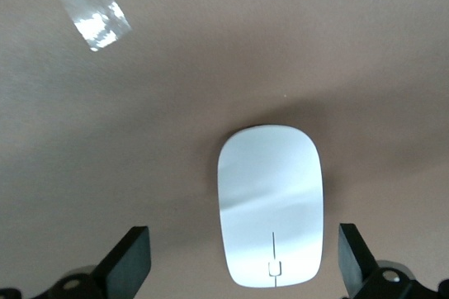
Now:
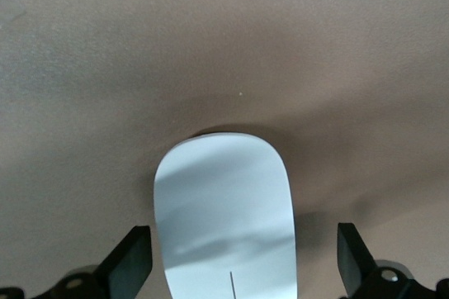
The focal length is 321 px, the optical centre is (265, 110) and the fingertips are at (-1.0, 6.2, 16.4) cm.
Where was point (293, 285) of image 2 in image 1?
[320, 229]
